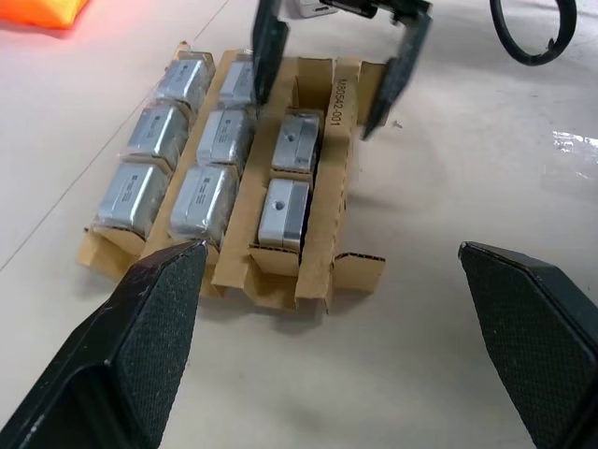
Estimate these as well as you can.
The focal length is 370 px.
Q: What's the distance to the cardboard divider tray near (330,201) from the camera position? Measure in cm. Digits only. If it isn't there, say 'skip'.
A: 20.4
